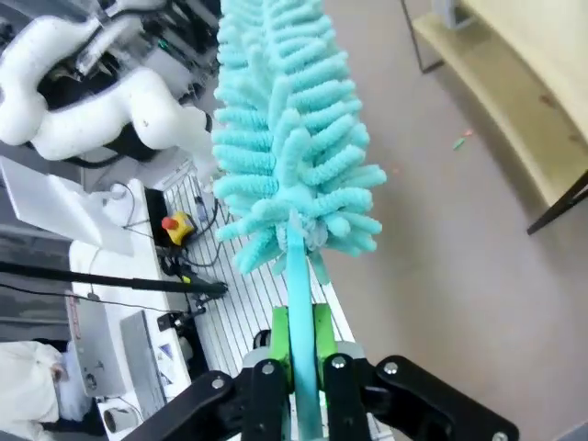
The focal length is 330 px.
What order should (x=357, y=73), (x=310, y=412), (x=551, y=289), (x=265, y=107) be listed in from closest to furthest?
(x=310, y=412), (x=265, y=107), (x=551, y=289), (x=357, y=73)

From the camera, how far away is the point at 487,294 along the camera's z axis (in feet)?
1.67

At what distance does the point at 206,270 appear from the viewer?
95.7 cm

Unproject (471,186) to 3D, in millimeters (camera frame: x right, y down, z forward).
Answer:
(339, -81, 554)

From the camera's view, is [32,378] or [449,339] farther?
[32,378]

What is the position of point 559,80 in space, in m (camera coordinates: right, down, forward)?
(0.379, -0.210, 0.321)

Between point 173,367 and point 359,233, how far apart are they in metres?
0.89

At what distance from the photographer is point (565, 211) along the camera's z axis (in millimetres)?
436

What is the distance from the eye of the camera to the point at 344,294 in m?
0.68

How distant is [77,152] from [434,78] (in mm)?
775

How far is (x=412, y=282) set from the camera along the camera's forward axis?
0.60 metres

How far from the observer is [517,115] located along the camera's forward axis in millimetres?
505

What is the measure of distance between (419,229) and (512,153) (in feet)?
0.77

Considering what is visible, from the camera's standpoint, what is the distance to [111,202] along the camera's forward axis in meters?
1.06

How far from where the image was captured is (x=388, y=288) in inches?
24.63

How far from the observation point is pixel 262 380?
99 mm

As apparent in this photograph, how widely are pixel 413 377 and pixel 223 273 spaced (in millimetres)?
857

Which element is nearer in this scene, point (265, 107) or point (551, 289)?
point (265, 107)

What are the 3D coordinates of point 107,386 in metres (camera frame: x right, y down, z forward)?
(-0.584, 0.502, 0.890)

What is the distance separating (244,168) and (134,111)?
0.55 m

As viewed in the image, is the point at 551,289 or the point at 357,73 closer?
the point at 551,289

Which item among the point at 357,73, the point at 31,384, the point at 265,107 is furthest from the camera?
the point at 31,384

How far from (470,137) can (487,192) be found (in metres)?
0.11
